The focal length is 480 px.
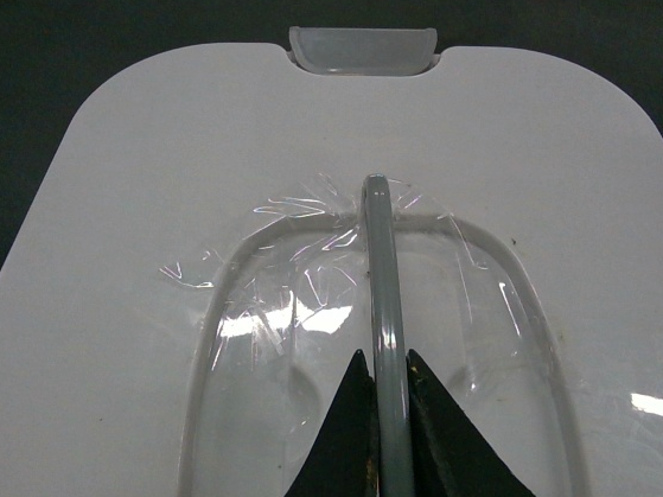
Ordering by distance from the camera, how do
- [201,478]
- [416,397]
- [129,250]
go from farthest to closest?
[129,250] → [201,478] → [416,397]

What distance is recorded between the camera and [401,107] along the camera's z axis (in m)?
0.18

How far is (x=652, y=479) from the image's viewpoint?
10.9cm

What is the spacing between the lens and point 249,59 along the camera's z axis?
0.20m

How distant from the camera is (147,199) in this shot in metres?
0.16

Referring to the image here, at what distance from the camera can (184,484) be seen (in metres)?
0.11

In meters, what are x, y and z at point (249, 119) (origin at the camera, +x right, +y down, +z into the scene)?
(-0.031, -0.048, 0.180)

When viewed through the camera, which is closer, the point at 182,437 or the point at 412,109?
the point at 182,437

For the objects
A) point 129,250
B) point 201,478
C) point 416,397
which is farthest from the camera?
point 129,250

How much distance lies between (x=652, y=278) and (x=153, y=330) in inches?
5.82

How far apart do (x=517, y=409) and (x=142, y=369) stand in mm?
99

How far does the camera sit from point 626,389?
121mm

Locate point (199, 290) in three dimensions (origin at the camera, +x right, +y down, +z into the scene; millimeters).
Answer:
(-39, 12, 140)

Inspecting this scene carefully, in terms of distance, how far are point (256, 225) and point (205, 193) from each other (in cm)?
2.3

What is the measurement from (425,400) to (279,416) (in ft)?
0.17

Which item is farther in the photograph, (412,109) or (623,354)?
(412,109)

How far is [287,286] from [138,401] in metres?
0.05

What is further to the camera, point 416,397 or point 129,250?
point 129,250

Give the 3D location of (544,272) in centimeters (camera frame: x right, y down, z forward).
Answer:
(6.4, 0.7, 14.2)

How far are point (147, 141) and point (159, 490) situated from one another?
0.387 ft

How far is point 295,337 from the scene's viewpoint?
13.1 cm

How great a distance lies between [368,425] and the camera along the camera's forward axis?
75 mm

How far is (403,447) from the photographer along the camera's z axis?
77 mm
